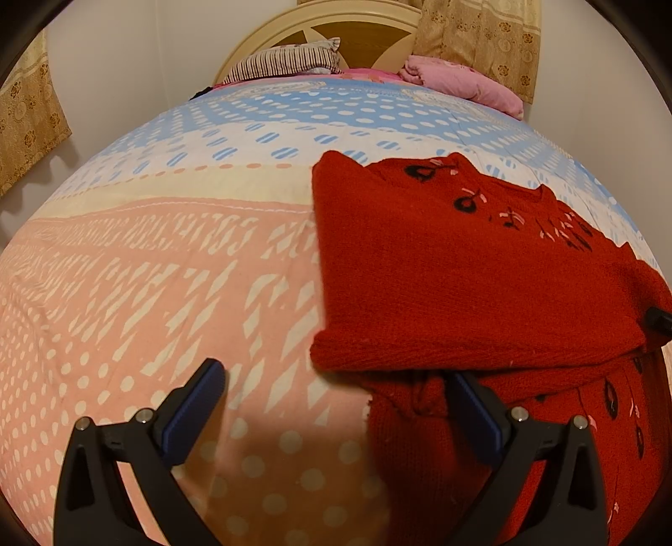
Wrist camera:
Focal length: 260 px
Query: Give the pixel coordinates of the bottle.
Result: I can't answer that: there isn't a bottle in the photo.
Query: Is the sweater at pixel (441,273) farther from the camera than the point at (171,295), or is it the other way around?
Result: The point at (171,295) lies farther out.
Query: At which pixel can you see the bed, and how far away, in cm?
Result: (147,273), 14.5 cm
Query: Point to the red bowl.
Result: I can't tell, because I don't see any red bowl.
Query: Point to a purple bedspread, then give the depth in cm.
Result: This photo doesn't show any purple bedspread.
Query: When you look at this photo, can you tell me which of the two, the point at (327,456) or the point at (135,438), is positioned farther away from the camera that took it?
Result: The point at (327,456) lies farther out.
